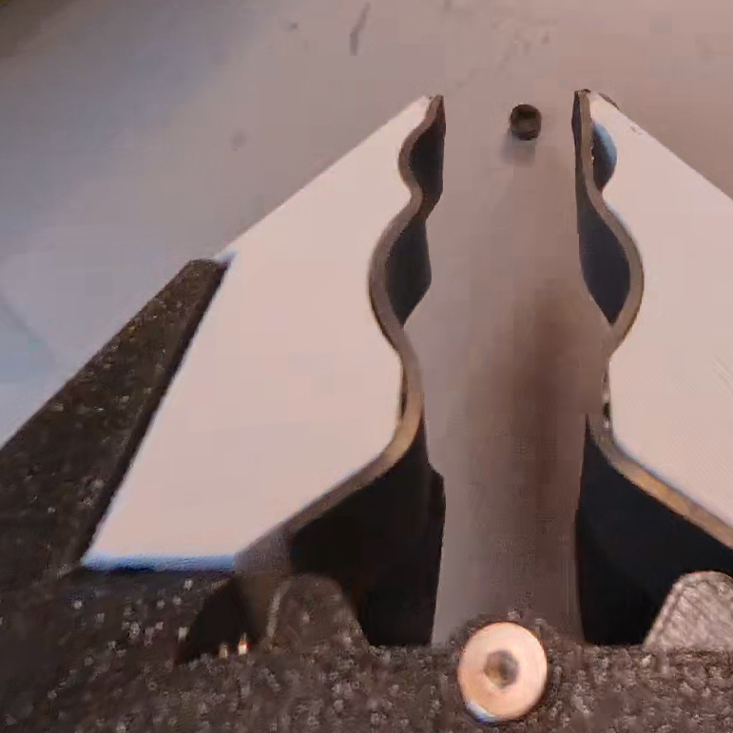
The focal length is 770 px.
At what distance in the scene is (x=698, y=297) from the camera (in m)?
0.084

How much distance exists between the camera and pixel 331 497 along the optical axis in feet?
0.242

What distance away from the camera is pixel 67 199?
0.189 m

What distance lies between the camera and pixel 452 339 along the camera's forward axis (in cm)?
16.4
